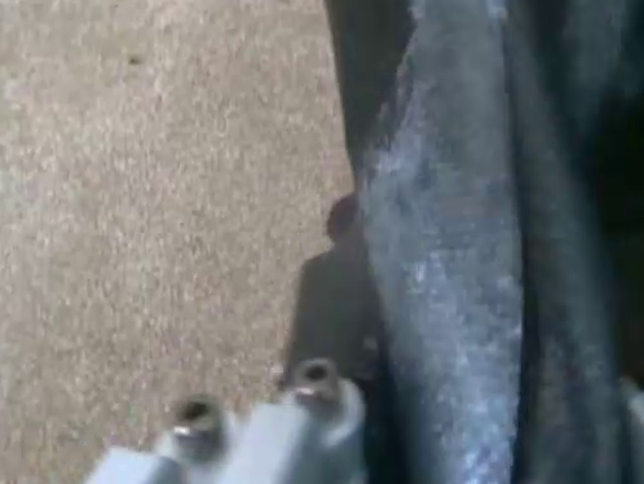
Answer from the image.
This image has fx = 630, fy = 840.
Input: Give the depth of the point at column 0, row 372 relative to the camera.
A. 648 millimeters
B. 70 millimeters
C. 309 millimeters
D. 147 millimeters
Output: C
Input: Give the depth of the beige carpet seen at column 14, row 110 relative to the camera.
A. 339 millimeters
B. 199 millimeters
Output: A
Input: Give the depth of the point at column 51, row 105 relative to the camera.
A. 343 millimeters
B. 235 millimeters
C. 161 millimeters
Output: A
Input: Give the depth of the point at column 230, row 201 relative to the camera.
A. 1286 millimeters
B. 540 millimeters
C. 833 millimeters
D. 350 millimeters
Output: D
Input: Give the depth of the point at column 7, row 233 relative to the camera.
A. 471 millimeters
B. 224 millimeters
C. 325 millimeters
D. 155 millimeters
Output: C
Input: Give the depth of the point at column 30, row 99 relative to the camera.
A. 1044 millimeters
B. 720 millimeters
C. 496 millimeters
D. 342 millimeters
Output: D
